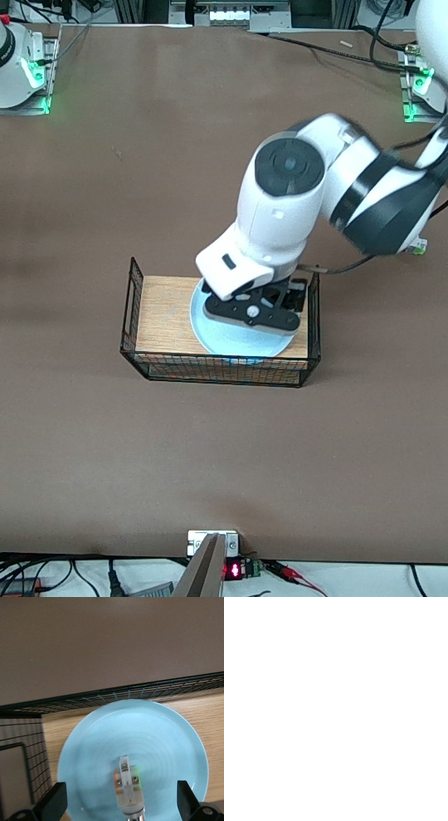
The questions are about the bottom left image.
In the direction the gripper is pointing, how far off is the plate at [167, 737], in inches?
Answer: 3.2 in
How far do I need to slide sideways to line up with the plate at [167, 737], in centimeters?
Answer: right 5.2 cm
